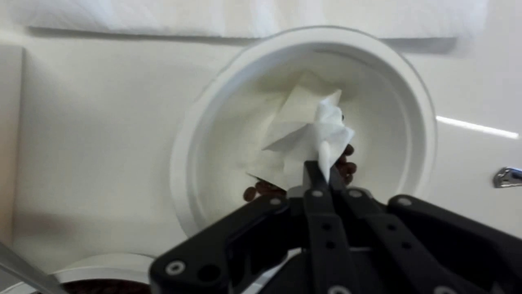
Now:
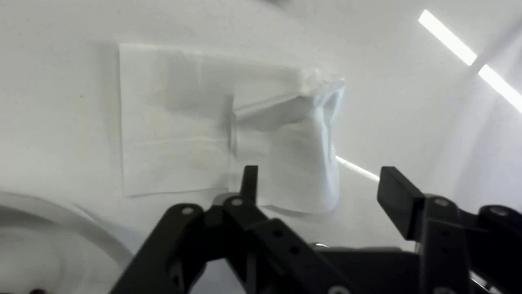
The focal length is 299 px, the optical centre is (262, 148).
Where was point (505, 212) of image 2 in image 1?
on the gripper
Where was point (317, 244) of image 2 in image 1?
[506, 170]
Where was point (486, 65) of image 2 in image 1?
out of view
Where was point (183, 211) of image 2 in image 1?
on the gripper
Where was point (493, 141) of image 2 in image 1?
out of view
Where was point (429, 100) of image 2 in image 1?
out of view
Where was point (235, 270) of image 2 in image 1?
on the gripper
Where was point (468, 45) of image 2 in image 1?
out of view
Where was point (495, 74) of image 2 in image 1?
out of view
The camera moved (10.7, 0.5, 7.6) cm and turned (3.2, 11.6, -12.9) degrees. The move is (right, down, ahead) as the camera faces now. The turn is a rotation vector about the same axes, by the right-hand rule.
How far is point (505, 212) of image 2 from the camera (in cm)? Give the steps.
In image 1: it moves with the camera, so can't triangulate
Depth by eye ≈ 11.1 cm
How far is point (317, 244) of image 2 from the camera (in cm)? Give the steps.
In image 1: (506, 170)
Lens distortion: small
With the camera's turn undone = (506, 170) rotated by (-3.2, -11.6, 12.9) degrees = (410, 225)
Shift in x = 410 - 317 = 93 px
Pixels from centre = 410 - 262 = 148 px
Depth = (focal length * move right - pixels from centre * move ahead) / shift = (299 * 10.7 - 148 * 7.6) / 93 = (3199.3 - 1124.8) / 93 = 2074.5 / 93 = 22.3 cm
